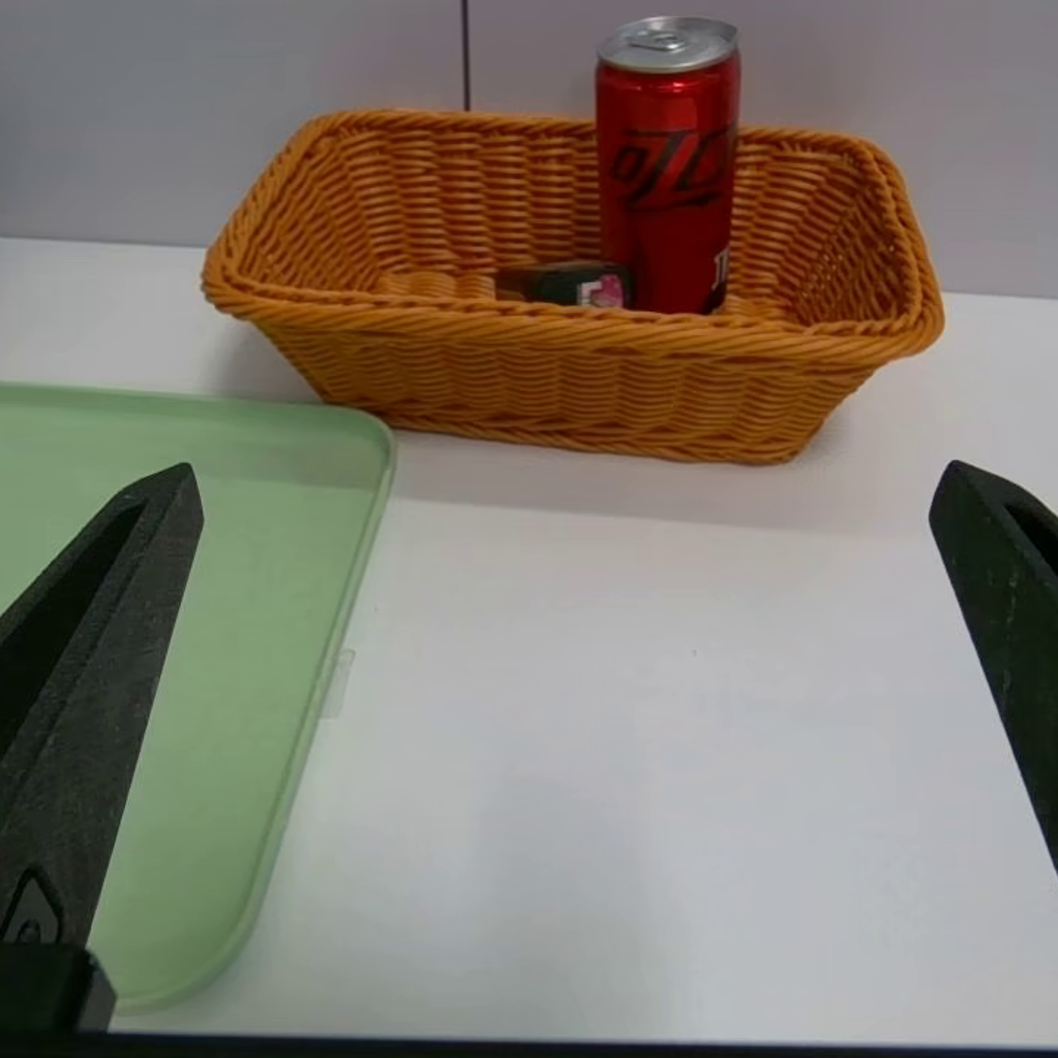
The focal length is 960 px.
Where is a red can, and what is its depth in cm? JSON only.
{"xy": [666, 56], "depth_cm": 35.4}
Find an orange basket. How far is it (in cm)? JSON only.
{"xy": [404, 200], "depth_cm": 51.7}
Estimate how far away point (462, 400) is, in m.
0.421
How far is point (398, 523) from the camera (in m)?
0.406
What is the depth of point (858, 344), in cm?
34.2
